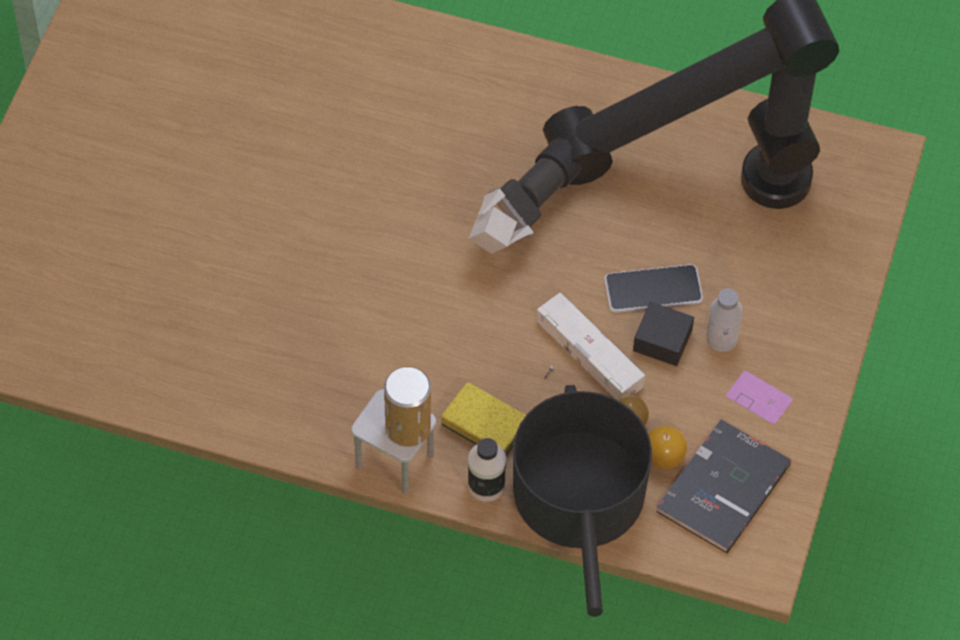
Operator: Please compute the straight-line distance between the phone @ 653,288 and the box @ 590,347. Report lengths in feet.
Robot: 0.5
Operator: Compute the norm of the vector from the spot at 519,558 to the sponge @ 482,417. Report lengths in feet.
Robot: 2.8
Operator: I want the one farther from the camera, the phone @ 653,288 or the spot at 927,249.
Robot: spot at 927,249
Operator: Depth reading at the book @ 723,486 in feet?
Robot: 14.4
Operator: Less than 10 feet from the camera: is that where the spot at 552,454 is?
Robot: no
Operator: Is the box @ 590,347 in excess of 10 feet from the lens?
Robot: yes
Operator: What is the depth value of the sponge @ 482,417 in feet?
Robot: 14.6
